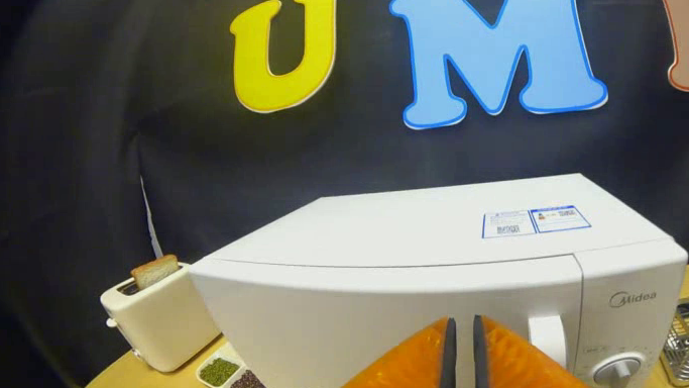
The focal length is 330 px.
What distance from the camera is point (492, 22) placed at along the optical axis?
0.439 m

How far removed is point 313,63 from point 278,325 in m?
0.548

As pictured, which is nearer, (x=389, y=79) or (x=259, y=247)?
(x=259, y=247)

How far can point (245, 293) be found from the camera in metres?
0.230

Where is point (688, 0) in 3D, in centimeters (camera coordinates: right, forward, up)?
(53.1, 22.7, 41.0)

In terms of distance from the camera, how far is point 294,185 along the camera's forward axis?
2.216 ft

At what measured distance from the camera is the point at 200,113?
757 mm

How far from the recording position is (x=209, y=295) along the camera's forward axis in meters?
0.258

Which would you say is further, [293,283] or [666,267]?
[293,283]

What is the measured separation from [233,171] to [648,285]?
2.491ft

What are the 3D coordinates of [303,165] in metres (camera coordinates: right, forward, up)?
(-0.085, 0.657, 0.063)

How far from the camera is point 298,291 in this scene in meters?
0.203

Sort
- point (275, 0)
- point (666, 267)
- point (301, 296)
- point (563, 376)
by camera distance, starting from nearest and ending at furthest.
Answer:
point (563, 376)
point (666, 267)
point (301, 296)
point (275, 0)

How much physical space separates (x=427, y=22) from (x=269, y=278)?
51.8 centimetres

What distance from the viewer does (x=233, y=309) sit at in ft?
0.812

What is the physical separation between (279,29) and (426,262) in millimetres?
656

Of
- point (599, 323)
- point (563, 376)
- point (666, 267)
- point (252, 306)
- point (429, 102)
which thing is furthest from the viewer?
point (429, 102)

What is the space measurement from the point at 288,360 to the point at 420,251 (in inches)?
6.26

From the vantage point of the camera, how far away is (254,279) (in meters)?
0.222

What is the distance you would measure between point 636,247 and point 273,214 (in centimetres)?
66.3

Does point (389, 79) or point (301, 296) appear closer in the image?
point (301, 296)

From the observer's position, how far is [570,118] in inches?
16.39

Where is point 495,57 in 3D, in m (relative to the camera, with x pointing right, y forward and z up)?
(0.227, 0.452, 0.259)
